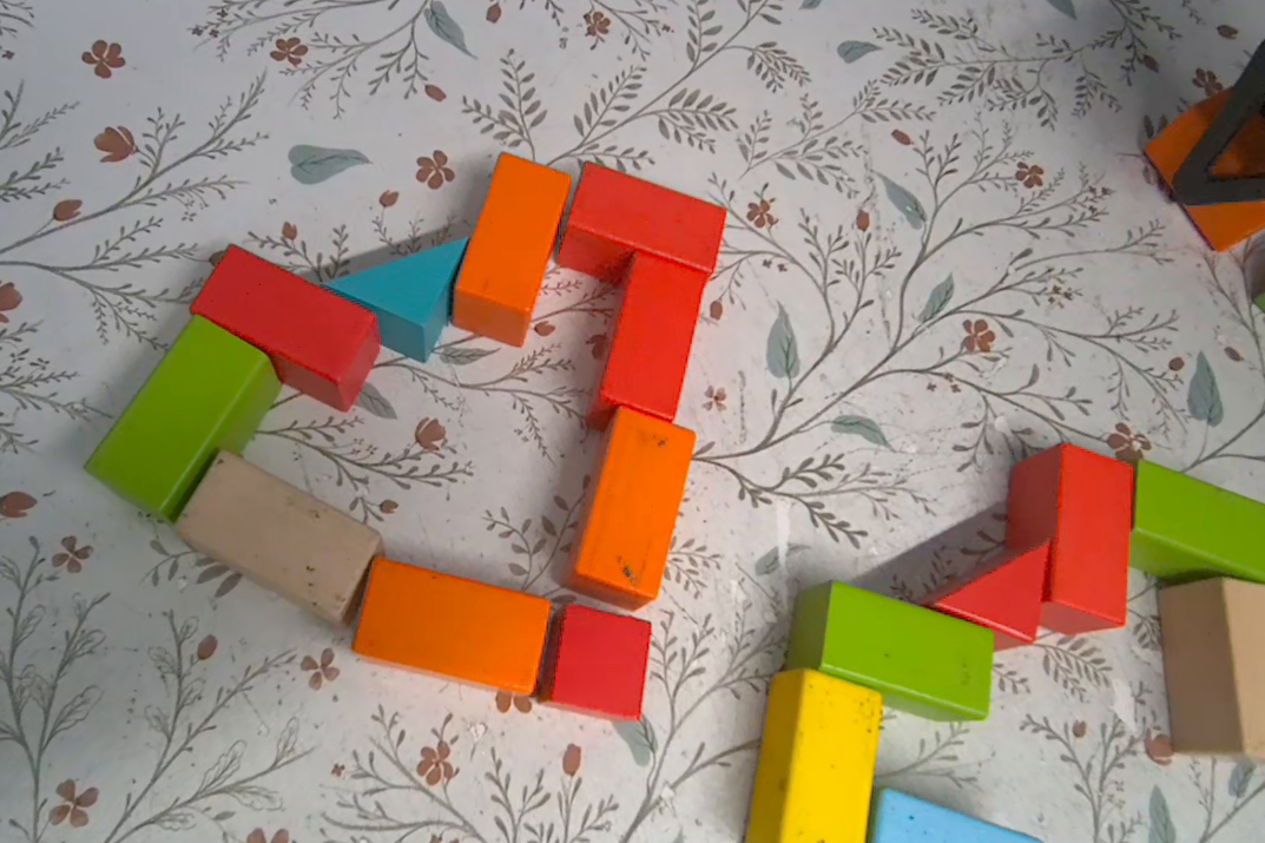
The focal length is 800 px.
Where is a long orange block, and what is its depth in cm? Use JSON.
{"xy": [652, 449], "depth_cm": 27.7}
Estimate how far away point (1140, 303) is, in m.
0.36
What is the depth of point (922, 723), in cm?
29.3
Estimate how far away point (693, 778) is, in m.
0.28
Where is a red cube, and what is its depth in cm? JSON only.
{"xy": [597, 670], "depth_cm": 25.3}
